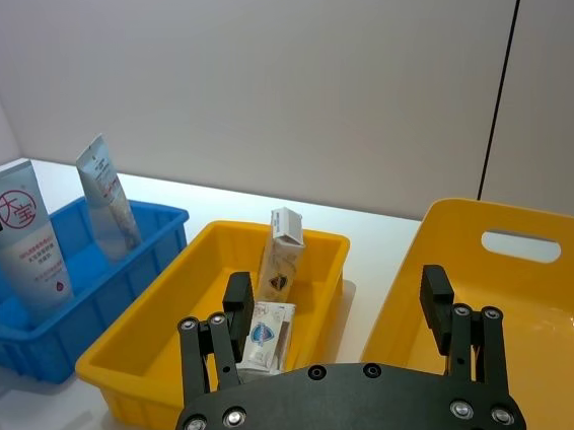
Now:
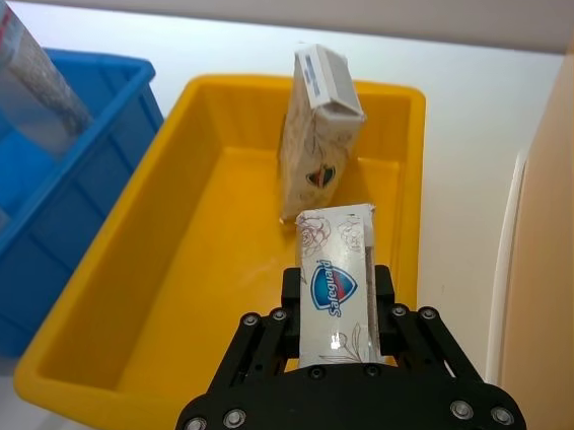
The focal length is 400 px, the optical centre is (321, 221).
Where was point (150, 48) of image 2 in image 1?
[188, 202]
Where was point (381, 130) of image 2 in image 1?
[325, 261]
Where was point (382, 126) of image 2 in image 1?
[326, 258]
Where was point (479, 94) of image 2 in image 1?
[403, 248]
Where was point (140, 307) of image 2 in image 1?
[148, 356]
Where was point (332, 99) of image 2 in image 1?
[285, 234]
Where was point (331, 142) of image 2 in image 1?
[283, 259]
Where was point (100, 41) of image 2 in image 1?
[154, 197]
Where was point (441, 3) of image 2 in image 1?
[382, 190]
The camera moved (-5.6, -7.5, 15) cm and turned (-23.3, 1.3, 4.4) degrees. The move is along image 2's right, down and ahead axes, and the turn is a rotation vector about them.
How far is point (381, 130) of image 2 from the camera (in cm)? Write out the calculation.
Same point in image 1: (325, 261)
Lens distortion: small
Corrected for the turn = (325, 261) rotated by (23.3, -1.3, -4.4) degrees = (312, 94)
Shift in x = 312 - 381 = -69 px
Pixels from centre = 312 - 321 = -9 px
Depth = (focal length * move right - pixels from centre * move ahead) / shift = (400 * (-5.6) - (-9) * 15) / (-69) = (-2240 - (-135)) / (-69) = -2105 / (-69) = 30.5 cm
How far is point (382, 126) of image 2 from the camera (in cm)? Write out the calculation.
Same point in image 1: (326, 258)
Lens distortion: small
Corrected for the turn = (326, 258) rotated by (23.3, -1.3, -4.4) degrees = (313, 91)
Shift in x = 313 - 382 = -69 px
Pixels from centre = 313 - 321 = -8 px
Depth = (focal length * move right - pixels from centre * move ahead) / shift = (400 * (-5.6) - (-8) * 15) / (-69) = (-2240 - (-120)) / (-69) = -2120 / (-69) = 30.7 cm
